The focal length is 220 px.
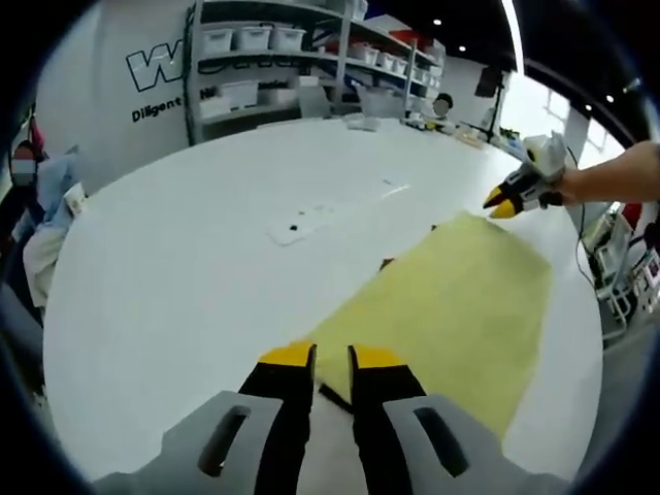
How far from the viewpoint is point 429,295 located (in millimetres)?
207

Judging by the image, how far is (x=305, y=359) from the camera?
0.286ft

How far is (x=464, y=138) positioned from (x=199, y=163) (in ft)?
4.301

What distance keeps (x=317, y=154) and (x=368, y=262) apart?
0.358m

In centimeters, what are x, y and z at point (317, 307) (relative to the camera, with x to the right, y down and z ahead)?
(-1.6, 5.7, 19.7)

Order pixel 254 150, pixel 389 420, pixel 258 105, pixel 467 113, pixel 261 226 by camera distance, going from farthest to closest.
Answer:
1. pixel 467 113
2. pixel 258 105
3. pixel 254 150
4. pixel 261 226
5. pixel 389 420

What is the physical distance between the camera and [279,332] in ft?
0.571

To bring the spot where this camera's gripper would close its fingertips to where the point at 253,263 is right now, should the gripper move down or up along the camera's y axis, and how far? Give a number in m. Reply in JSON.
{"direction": "up", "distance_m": 0.032}

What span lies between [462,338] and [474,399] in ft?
0.208

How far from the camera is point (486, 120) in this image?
4.893 ft

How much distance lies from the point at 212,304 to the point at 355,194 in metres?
0.272

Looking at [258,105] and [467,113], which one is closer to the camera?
[258,105]

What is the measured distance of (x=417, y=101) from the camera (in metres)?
2.942

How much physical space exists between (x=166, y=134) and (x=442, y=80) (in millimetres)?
5554

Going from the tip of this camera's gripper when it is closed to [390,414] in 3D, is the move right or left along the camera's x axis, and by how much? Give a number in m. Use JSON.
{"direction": "right", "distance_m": 0.021}

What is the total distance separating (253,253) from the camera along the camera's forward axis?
240 millimetres

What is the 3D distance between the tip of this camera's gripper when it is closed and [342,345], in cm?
5.1

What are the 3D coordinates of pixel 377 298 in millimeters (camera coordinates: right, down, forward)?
(42, 50, 203)

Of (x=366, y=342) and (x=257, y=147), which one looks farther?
(x=257, y=147)

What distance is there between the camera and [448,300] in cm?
20.3

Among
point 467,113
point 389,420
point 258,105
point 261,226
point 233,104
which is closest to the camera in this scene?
point 389,420

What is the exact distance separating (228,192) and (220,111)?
5.198 ft

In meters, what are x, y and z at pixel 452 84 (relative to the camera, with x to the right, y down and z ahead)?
(2.782, -3.822, 3.518)

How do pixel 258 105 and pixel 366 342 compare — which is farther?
pixel 258 105

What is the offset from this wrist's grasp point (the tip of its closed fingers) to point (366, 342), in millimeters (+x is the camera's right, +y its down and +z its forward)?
(29, 29, 43)

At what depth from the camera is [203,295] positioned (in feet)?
0.623

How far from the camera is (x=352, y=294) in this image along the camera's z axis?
21.1 cm
